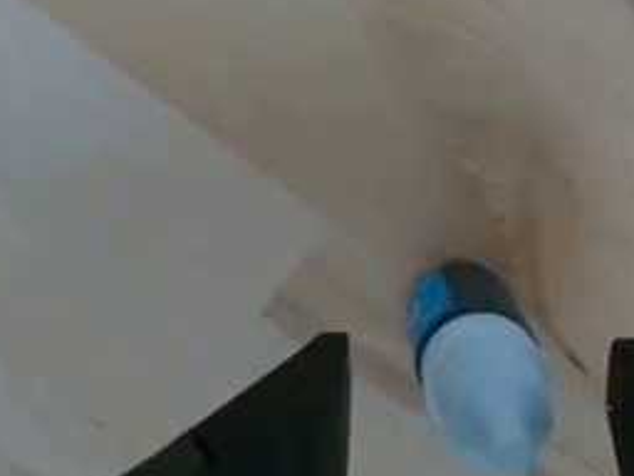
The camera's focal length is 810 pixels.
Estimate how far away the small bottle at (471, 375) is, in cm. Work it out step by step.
True size ≈ 1.8 cm
Edges: (423, 391), (544, 353)
Apparent size = √((544 - 423)² + (391 - 353)²) = 127 px
Depth = focal length · true size / apparent size = 810 · 1.8 / 127 = 11.5 cm
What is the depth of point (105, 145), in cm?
12.2
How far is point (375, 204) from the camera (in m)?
0.127
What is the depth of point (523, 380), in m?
0.110
